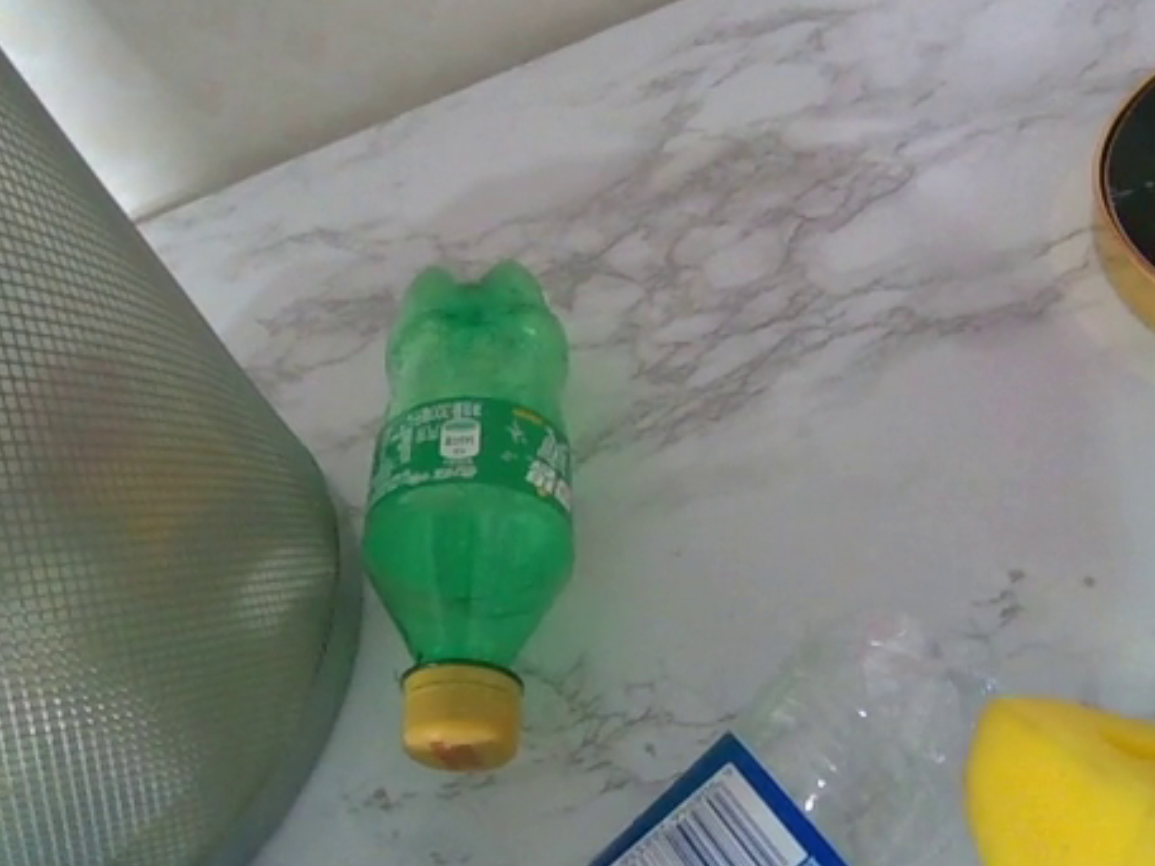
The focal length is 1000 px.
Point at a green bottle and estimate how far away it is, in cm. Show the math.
Position in the image: (472, 510)
Opposite edges: (366, 516), (571, 516)
Apparent span = 571 - 366 = 205 px
True span ~ 5.8 cm
Distance = focal length * true span / apparent span = 1000 * 5.8 / 205 = 28.3 cm
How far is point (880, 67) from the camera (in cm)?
40.3
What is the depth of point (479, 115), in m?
0.503
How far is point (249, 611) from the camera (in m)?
0.282
